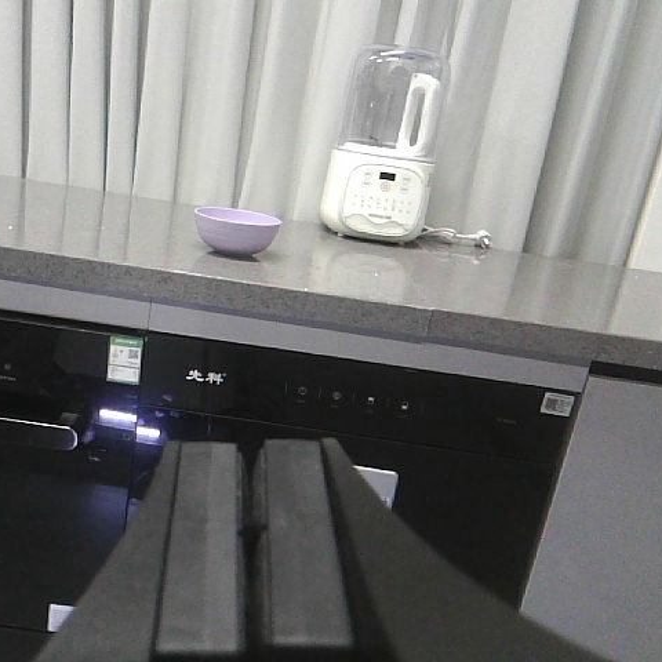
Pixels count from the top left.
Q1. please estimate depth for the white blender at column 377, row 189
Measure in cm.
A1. 129.2

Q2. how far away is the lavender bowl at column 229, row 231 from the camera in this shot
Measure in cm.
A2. 98.6

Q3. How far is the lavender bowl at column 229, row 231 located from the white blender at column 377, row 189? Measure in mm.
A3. 425

